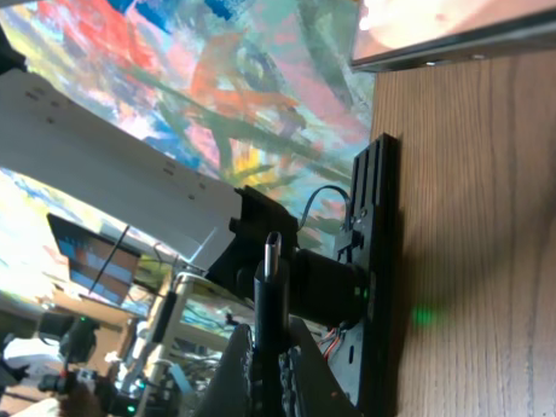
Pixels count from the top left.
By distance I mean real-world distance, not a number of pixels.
| d(pixel (313, 346), pixel (175, 391)) | 148.0 cm. |
| farther object (pixel (313, 346) | pixel (163, 364)) | Pixel (163, 364). |
| viewer distance to pixel (491, 239) | 29.3 cm. |
| true distance pixel (163, 364) to pixel (242, 94) | 100.6 cm. |
| viewer distance to pixel (175, 391) | 137.6 cm. |
| pixel (16, 229) camera distance | 217.4 cm. |
| distance from camera to pixel (187, 152) | 119.8 cm. |
| pixel (242, 94) depth from viewpoint | 96.8 cm. |
